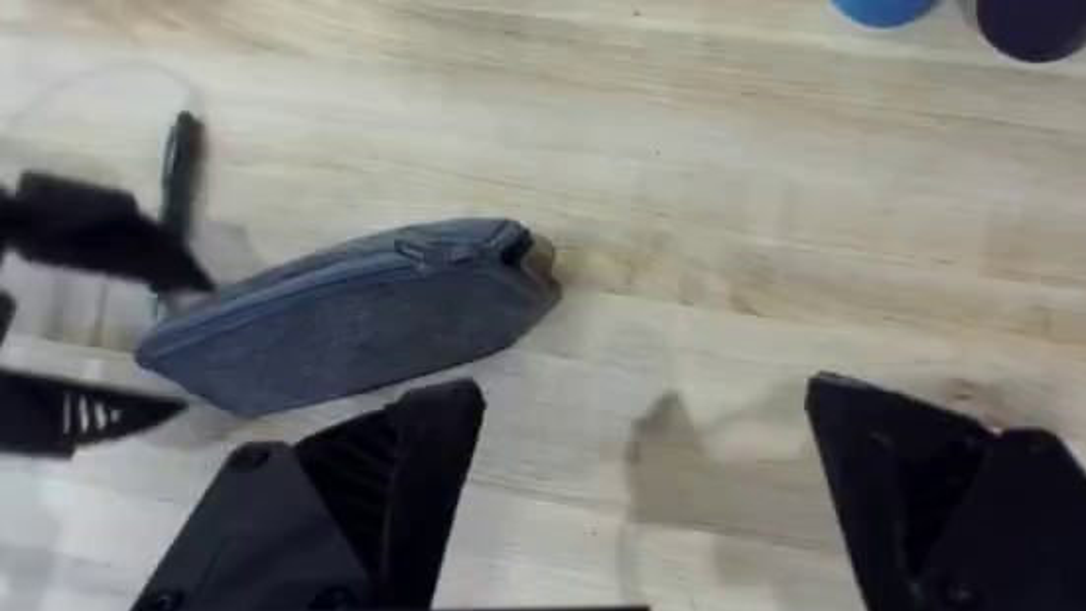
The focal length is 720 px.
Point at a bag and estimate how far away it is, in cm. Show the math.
Location: (355, 314)
Edges: (156, 374), (552, 260)
Apparent size = sqrt((552 - 156)^2 + (374 - 260)^2) = 412 px
Physical size: about 24.0 cm
Depth = focal length * physical size / apparent size = 720 * 24.0 / 412 = 41.9 cm
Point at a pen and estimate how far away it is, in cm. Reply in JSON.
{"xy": [182, 162], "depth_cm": 50.0}
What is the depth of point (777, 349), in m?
0.45
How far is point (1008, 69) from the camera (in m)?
0.46
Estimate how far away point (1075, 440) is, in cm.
42.8
